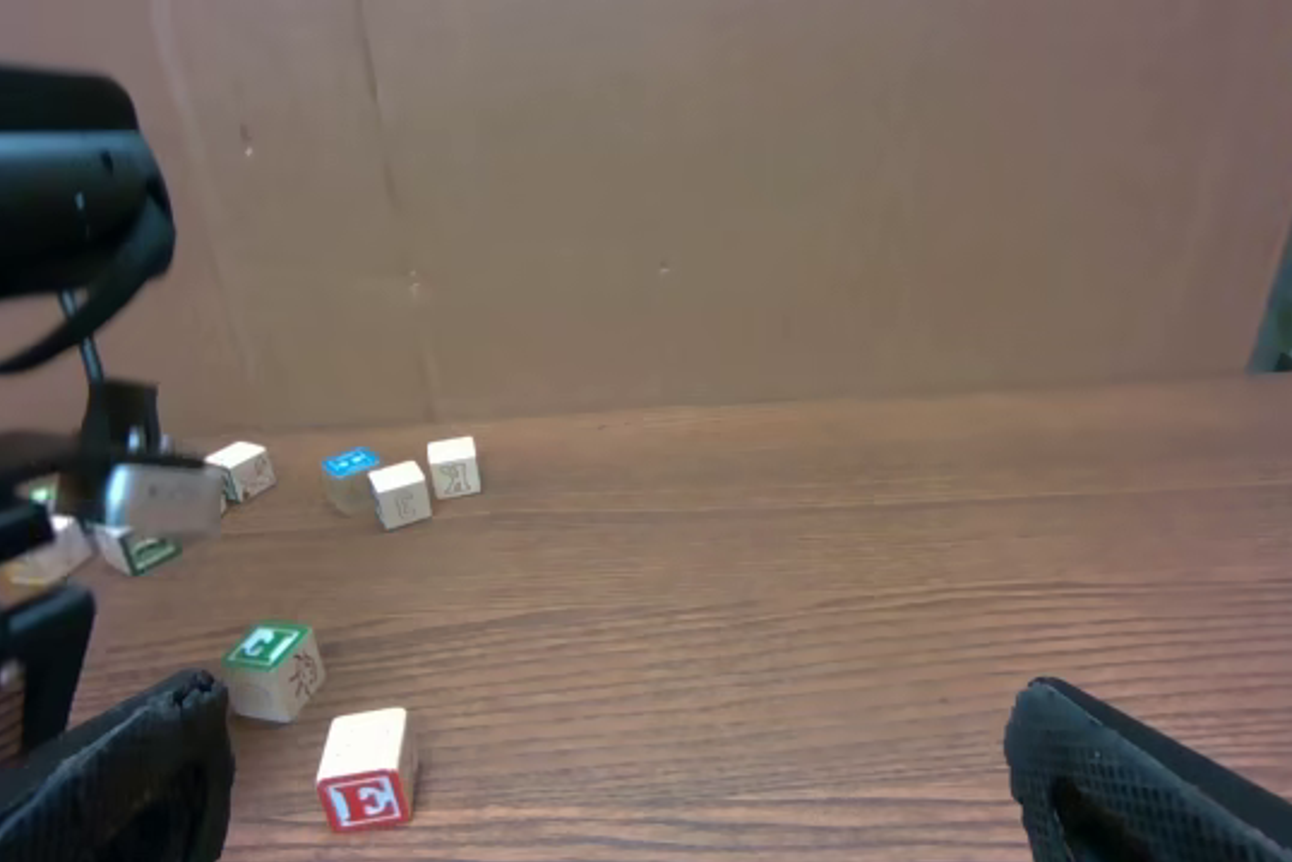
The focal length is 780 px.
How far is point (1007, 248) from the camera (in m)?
0.577
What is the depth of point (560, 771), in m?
0.316
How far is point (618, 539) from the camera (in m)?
0.465
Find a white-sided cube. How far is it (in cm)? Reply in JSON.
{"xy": [272, 663], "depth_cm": 33.9}
